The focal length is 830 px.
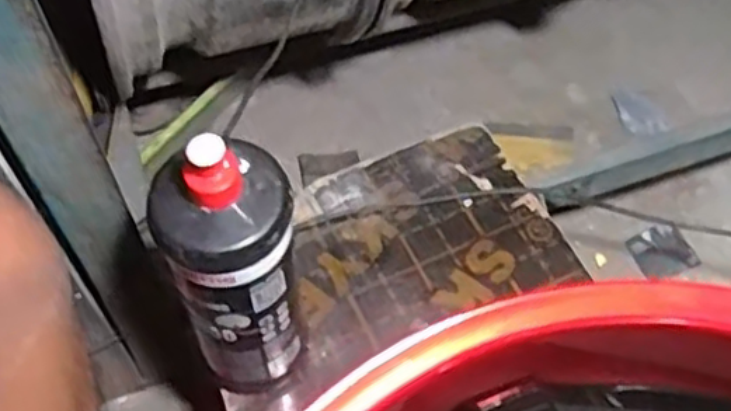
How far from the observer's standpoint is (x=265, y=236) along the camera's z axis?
45.5cm

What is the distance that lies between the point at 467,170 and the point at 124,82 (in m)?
0.313

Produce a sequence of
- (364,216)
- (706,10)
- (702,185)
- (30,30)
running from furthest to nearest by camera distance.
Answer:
(706,10) > (702,185) > (364,216) > (30,30)

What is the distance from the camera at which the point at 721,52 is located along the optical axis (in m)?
1.094

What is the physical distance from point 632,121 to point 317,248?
0.501 m

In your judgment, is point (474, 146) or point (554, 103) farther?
point (554, 103)

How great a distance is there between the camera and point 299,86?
1.050 meters

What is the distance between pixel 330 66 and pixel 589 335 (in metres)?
0.695

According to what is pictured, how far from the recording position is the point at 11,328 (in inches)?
14.89

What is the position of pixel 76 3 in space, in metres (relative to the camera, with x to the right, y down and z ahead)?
(-0.283, -0.198, 0.803)

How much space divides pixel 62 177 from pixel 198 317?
0.402ft

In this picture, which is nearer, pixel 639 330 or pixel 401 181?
pixel 639 330

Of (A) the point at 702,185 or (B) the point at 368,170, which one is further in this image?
(A) the point at 702,185

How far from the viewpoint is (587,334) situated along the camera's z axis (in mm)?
418

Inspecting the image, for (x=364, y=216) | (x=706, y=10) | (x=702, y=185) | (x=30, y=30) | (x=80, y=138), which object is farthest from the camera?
(x=706, y=10)

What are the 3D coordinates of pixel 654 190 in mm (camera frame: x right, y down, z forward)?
(334, -18, 961)

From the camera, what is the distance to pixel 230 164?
1.447 feet

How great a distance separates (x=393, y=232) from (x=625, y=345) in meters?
0.324

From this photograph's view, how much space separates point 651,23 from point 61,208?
865 millimetres

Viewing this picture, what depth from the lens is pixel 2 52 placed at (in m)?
0.394

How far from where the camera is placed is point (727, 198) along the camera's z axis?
3.169 feet

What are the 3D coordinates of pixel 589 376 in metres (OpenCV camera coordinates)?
(0.118, 0.090, 0.437)

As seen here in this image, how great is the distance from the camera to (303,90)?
104.8 cm
